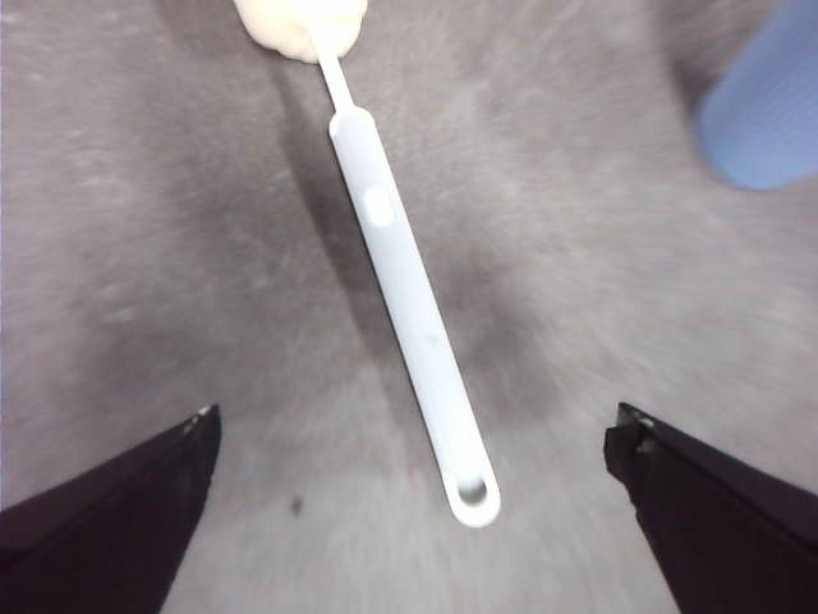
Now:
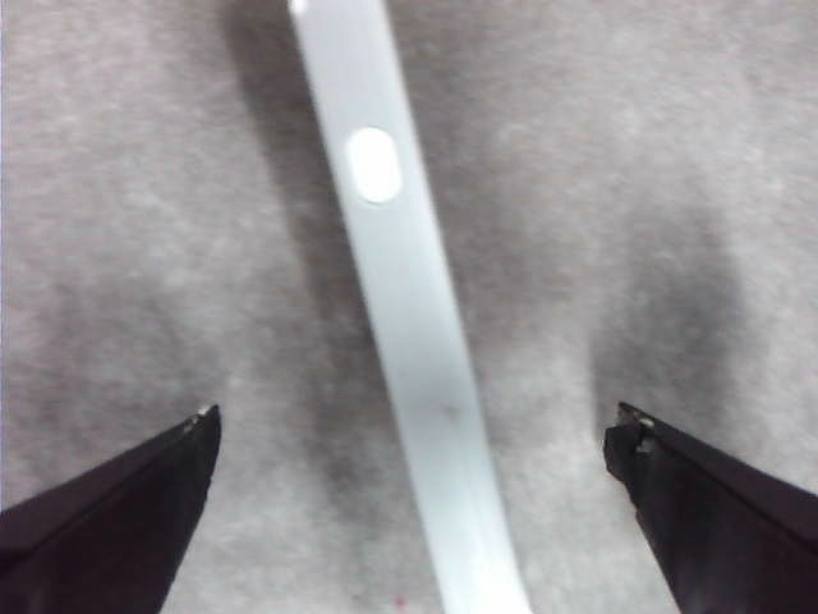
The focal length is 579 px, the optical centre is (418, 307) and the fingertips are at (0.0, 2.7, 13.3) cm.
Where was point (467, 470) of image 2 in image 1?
[445, 376]
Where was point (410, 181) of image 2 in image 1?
[398, 215]
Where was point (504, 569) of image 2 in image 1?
[473, 437]
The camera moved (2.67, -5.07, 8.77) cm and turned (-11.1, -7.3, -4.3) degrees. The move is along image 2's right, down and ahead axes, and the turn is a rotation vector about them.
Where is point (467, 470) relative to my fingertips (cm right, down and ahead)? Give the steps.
Same point in image 1: (445, 376)
Lens distortion: small
Corrected for the turn = (445, 376) rotated by (11.1, 7.3, 4.3) degrees = (519, 268)
Shift in y = 268 − 470 = -202 px
Pixels from centre = 268 − 307 = -39 px
Depth = (focal length × move down − pixels from centre × move ahead) ÷ shift = (579 × (-5.07) − (-39) × 8.77) ÷ (-202) = (-2935.53 − (-342.03)) ÷ (-202) = -2593.5 ÷ (-202) = 12.8 cm
Right of the camera = (x − centre x) × depth ÷ focal length = (467 − 418) × 12.8 ÷ 579 = 1.1 cm
Down from the camera = (y − centre y) × depth ÷ focal length = (470 − 307) × 12.8 ÷ 579 = 3.6 cm
Offset = (right, down, depth) − fingertips = (1.1, 3.6, 12.8) − (0.0, 2.7, 13.3) = (1.1, 0.9, -0.5) cm
If I closed now, would that point be between the fingertips? yes
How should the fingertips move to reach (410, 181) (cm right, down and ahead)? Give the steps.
Same point in image 1: (398, 215)
Lens distortion: small
Corrected for the turn = (398, 215) rotated by (11.1, 7.3, 4.3) degrees = (485, 96)
Shift in y = 96 − 181 = -85 px
Pixels from centre = 96 − 307 = -211 px
Depth = (focal length × move down − pixels from centre × move ahead) ÷ shift = (579 × (-5.07) − (-211) × 8.77) ÷ (-85) = (-2935.53 − (-1850.47)) ÷ (-85) = -1085.06 ÷ (-85) = 12.8 cm
Right of the camera = (x − centre x) × depth ÷ focal length = (410 − 418) × 12.8 ÷ 579 = -0.2 cm
Down from the camera = (y − centre y) × depth ÷ focal length = (181 − 307) × 12.8 ÷ 579 = -2.8 cm
Offset = (right, down, depth) − fingertips = (-0.2, -2.8, 12.8) − (0.0, 2.7, 13.3) = (-0.2, -5.5, -0.5) cm
If I closed now, would that point be between the fingertips? no
